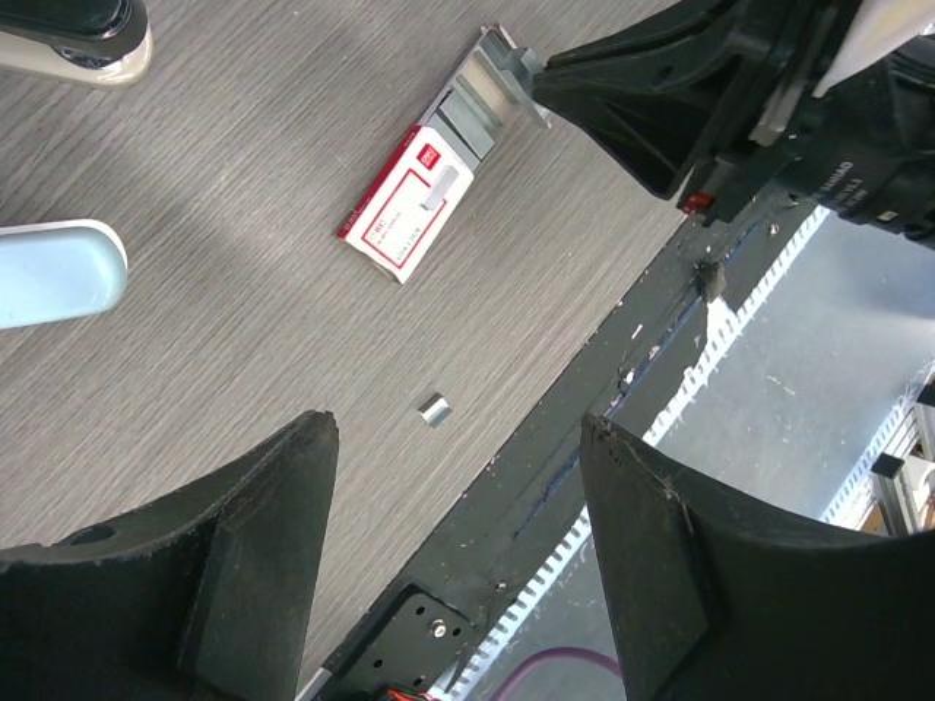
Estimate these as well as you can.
Input: Is the red-and-white box located at (406,205) less than 10 centimetres from the gripper's fingertips?
Output: No.
